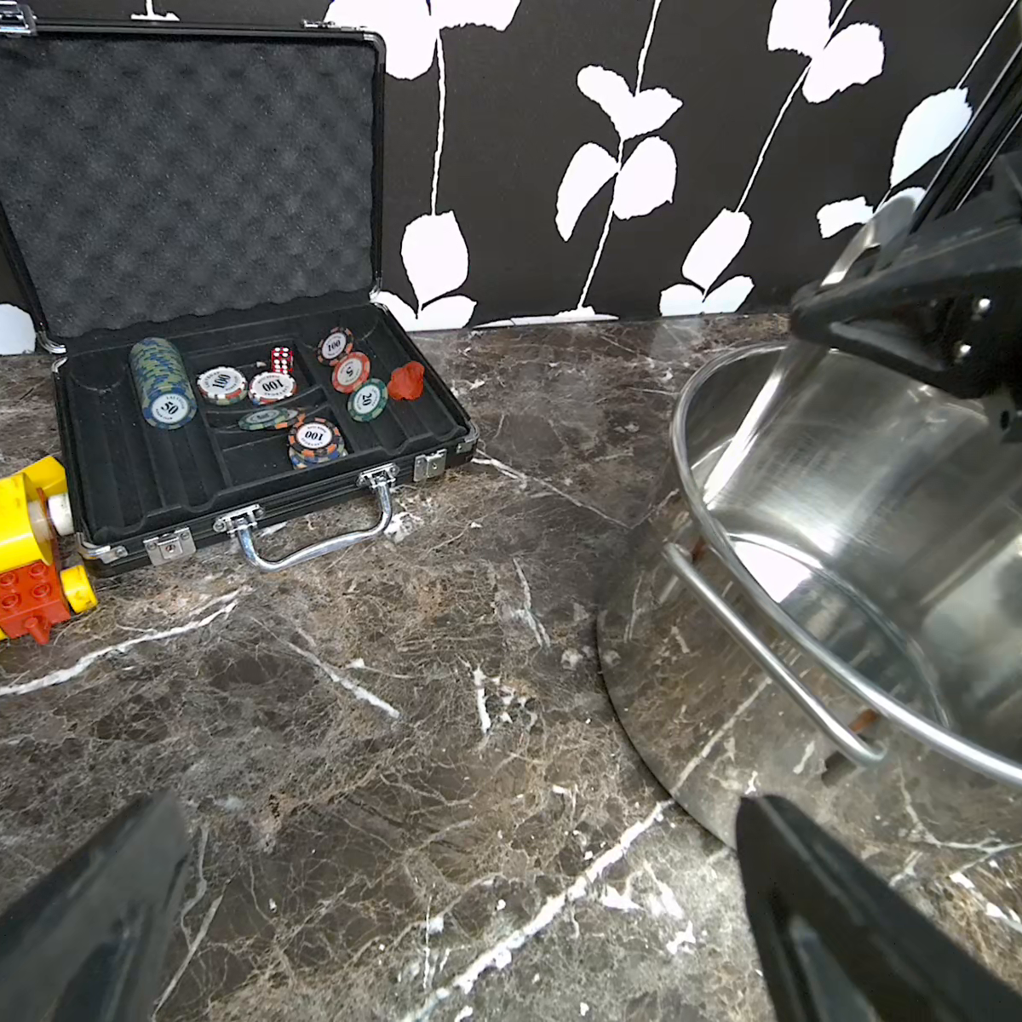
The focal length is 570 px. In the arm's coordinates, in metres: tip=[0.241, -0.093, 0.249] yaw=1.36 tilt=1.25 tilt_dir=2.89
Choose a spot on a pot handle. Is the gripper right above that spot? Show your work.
Pot handle: pixel (865, 754)
Going straight down, the gripper lands at: (393, 998)
Error right in the picture ≈ 0.166 m
Error up in the picture ≈ 0.055 m
Picture right, in the arm's axes = (cos(yaw), sin(yaw)) = (cos(1.36), sin(1.36)) = (0.209, 0.978)
Picture up, in the arm's axes = (-sin(yaw), cos(yaw)) = (-0.978, 0.209)
Move = error right * picture right + error up * picture up = 0.166 * (0.209, 0.978) + 0.055 * (-0.978, 0.209) = (-0.019, 0.174) m
Goal = tip + move = (0.241, -0.093) + (-0.019, 0.174) = (0.222, 0.081) m
Length of the move = sqrt((-0.019)^2 + 0.174^2) = 0.175 m
Lined up (within 0.02 m)? 0.175 >= 0.02, so no
